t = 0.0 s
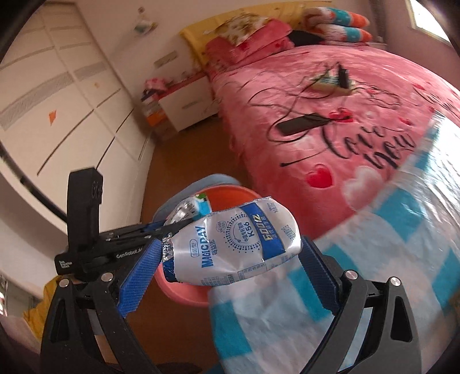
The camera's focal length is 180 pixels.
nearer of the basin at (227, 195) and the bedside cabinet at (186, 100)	the basin
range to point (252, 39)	985mm
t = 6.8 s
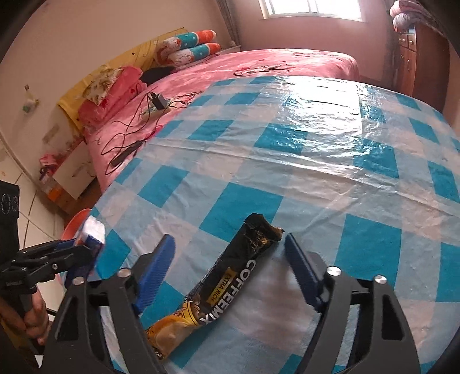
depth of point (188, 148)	242mm
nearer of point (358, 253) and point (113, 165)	point (358, 253)
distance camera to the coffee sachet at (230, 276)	104mm
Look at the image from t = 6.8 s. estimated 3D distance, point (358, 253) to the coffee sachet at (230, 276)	94mm
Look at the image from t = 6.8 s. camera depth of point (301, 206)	139mm
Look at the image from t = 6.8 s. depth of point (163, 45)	1352mm
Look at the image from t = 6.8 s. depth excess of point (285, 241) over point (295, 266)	24mm
